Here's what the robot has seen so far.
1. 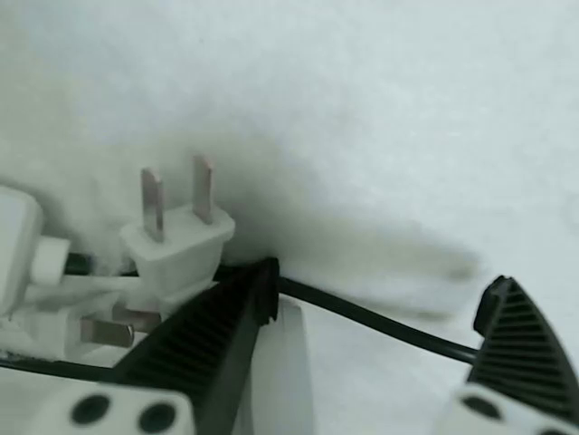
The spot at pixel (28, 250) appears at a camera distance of 0.095 metres.
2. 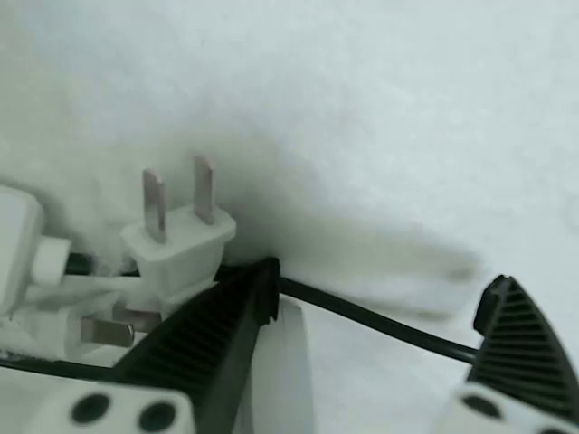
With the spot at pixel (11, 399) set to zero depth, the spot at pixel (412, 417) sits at 0.044 metres.
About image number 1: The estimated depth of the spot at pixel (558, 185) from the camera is 0.106 metres.
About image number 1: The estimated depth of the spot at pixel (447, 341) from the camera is 0.147 metres.
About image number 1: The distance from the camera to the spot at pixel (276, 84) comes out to 0.085 metres.
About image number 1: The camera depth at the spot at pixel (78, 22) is 0.075 metres.
